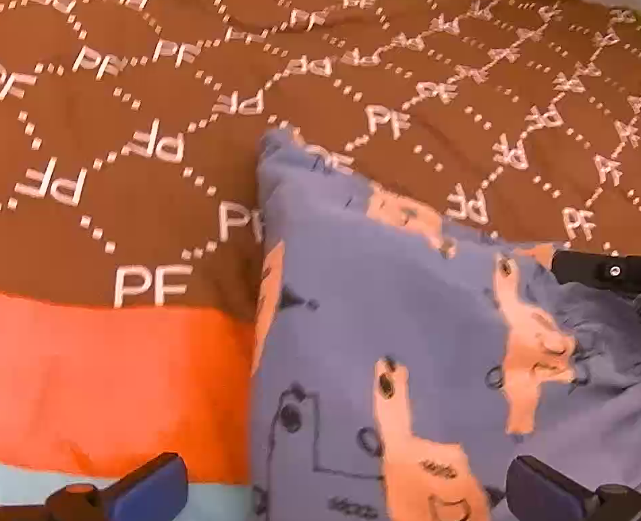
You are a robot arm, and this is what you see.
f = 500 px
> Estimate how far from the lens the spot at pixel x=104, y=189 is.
approximately 22.5 cm
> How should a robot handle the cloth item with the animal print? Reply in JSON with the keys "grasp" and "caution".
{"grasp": "pinch the fabric firmly at an edge or corner", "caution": "avoid catching the bedding underneath and lift slowly"}
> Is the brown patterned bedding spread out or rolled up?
Spread out
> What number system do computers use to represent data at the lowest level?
Binary
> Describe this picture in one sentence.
A blue-grey cloth item printed with animal figures lies on brown bedding patterned with the letters PF, with parts of grippers showing at the edges.
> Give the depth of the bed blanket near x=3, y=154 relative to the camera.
approximately 19.8 cm
